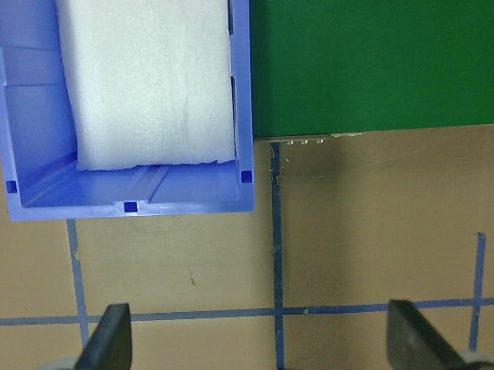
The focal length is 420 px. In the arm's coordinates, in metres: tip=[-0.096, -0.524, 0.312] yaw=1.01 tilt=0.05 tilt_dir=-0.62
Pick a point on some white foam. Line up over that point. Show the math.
White foam: pixel (142, 9)
Where the gripper would land: (240, 196)
Error right in the image ≈ -0.088 m
Error up in the image ≈ 0.165 m
Image right, in the arm's axes = (cos(yaw), sin(yaw)) = (cos(1.01), sin(1.01)) = (0.532, 0.847)
Image up, in the arm's axes = (-sin(yaw), cos(yaw)) = (-0.847, 0.532)
Move = error right × image right + error up × image up = -0.088 × (0.532, 0.847) + 0.165 × (-0.847, 0.532) = (-0.187, 0.013) m
Target = tip + move = (-0.096, -0.524) + (-0.187, 0.013) = (-0.283, -0.511) m
Distance to move = √((-0.187)² + 0.013²) = 0.187 m
Already lined up (within 0.02 m)? 0.187 ≥ 0.02, so no
